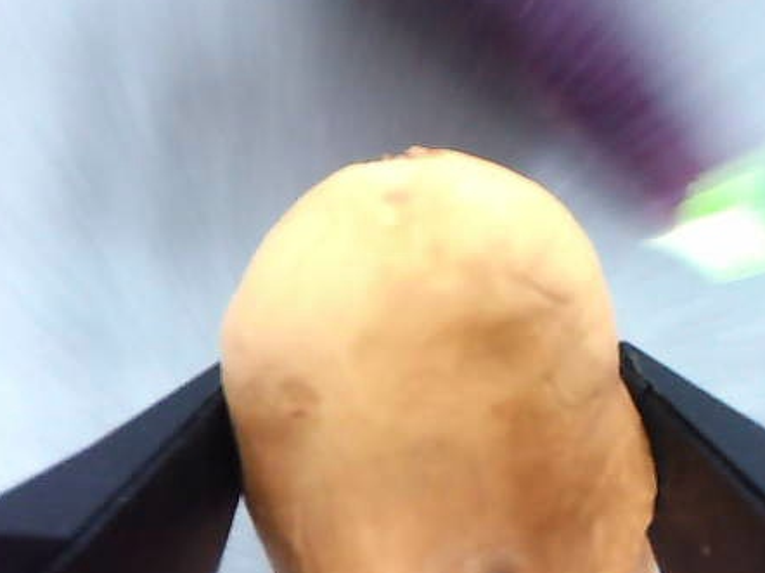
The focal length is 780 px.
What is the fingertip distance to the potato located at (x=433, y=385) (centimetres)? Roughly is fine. 4 cm
